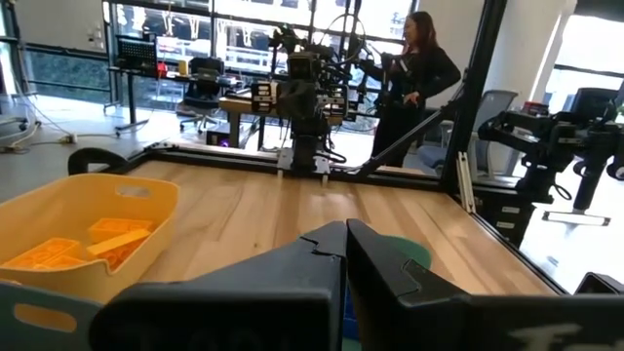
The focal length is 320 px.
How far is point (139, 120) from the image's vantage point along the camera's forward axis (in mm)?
3885

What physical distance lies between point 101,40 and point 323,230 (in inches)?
194.92

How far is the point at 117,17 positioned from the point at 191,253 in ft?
14.994

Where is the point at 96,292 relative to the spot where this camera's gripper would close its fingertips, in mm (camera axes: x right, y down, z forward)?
(-199, 79, 159)

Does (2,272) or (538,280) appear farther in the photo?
(538,280)

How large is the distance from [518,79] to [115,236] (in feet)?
15.411

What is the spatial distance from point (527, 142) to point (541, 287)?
474 mm

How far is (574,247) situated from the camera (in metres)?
2.506

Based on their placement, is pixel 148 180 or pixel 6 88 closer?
pixel 148 180

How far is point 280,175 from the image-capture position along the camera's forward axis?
2.441ft

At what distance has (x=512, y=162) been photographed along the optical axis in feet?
11.732

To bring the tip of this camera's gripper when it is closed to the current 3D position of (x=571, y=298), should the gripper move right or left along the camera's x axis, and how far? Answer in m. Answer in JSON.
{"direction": "right", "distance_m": 0.019}

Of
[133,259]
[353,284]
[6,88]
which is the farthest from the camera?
[6,88]

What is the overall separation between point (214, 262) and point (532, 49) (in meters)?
4.718

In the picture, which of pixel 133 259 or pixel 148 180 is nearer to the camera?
pixel 133 259

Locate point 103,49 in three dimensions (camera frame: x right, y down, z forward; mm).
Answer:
(-2653, -1621, 3915)

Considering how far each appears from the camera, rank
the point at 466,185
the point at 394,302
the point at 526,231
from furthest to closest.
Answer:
the point at 526,231, the point at 466,185, the point at 394,302

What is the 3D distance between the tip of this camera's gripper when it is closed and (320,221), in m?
0.444

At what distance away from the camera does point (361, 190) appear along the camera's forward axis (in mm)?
728

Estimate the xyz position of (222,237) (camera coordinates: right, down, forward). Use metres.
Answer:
(-0.136, 0.087, 0.463)

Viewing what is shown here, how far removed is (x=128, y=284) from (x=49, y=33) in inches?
195.77

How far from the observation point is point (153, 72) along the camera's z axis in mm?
3610

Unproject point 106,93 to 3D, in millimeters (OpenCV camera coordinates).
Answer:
(-2709, -1108, 4058)

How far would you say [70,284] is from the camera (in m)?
0.250

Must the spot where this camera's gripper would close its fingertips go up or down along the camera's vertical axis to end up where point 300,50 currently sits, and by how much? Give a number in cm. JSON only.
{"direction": "up", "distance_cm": 28.0}

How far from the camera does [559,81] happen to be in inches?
166.74

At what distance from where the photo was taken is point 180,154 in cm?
75.7
